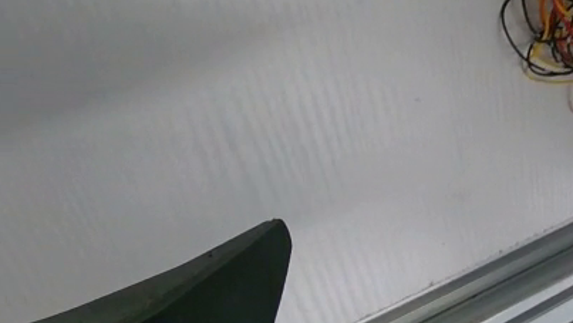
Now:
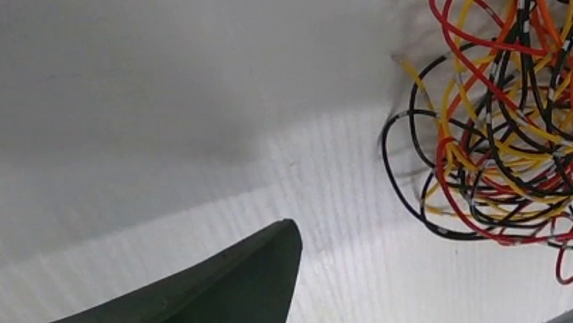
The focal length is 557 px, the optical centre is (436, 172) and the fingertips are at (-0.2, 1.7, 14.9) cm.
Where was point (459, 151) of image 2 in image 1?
[560, 1]
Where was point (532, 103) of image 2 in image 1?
out of view
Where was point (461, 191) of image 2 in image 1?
[558, 42]
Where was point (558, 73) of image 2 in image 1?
out of view
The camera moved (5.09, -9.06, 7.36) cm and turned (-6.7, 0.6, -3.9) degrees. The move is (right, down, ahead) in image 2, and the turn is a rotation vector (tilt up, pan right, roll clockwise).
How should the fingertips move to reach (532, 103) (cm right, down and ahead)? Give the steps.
In image 1: out of view, so can't triangulate
Estimated depth ≈ 17.7 cm
Right of the camera = (x - centre x) · depth / focal length = (532 - 436) · 17.7 / 557 = 3.1 cm
Down from the camera = (y - centre y) · depth / focal length = (103 - 172) · 17.7 / 557 = -2.2 cm
Offset = (right, down, depth) - fingertips = (3.1, -2.2, 17.7) - (-0.2, 1.7, 14.9) = (3.3, -3.9, 2.8) cm
Between the fingers? no
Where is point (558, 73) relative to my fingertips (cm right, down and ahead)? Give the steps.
In image 1: out of view, so can't triangulate
Estimated depth ≈ 16.2 cm
Right of the camera = (x - centre x) · depth / focal length = (558 - 436) · 16.2 / 557 = 3.5 cm
Down from the camera = (y - centre y) · depth / focal length = (73 - 172) · 16.2 / 557 = -2.9 cm
Offset = (right, down, depth) - fingertips = (3.5, -2.9, 16.2) - (-0.2, 1.7, 14.9) = (3.7, -4.6, 1.3) cm
Between the fingers? no
